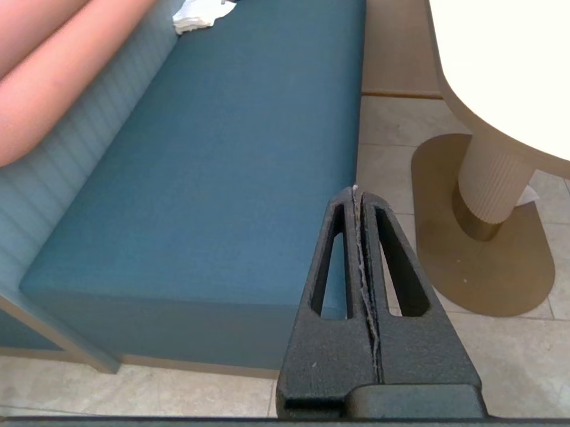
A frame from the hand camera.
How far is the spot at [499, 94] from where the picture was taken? Maybe 0.38 meters.
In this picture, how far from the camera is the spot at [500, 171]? Estimated at 0.89 meters.
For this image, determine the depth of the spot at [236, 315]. The spot at [236, 315] sits about 0.58 meters away.
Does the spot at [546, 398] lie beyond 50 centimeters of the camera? yes
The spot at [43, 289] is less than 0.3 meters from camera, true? no
